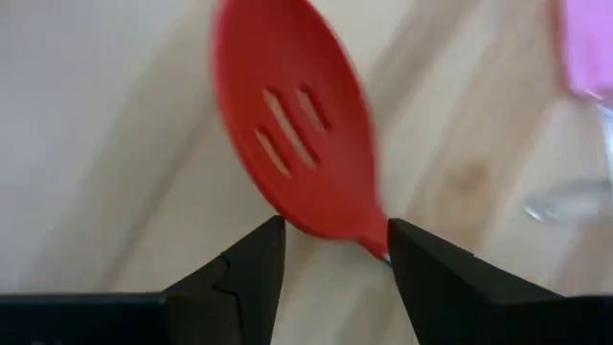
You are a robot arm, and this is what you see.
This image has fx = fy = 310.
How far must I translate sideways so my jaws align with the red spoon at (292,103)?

left: 1.6 centimetres

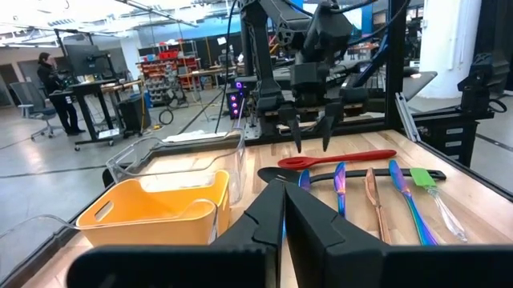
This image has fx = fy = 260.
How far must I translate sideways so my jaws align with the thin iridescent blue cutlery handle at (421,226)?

right: 21.6 centimetres

